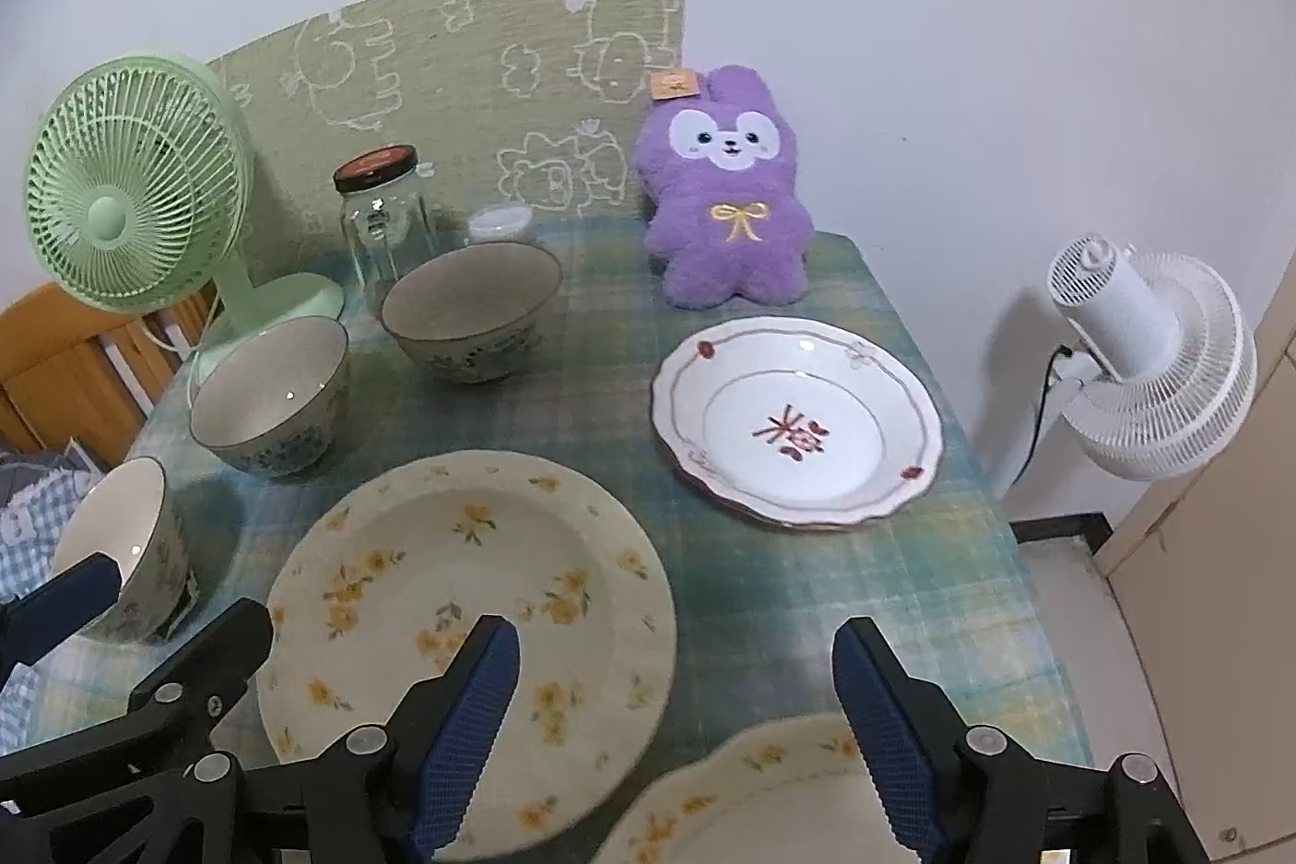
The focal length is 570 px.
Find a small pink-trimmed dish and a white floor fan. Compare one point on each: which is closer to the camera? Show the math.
Small pink-trimmed dish: pixel (798, 424), depth ≈ 35.5 cm
White floor fan: pixel (1157, 391), depth ≈ 43.9 cm
Depths: 35.5 < 43.9
Closer: small pink-trimmed dish
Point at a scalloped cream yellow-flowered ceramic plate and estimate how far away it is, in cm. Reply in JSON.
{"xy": [379, 595], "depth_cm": 26.5}
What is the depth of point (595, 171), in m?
0.492
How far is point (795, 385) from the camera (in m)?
0.376
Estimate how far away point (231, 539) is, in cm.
29.5
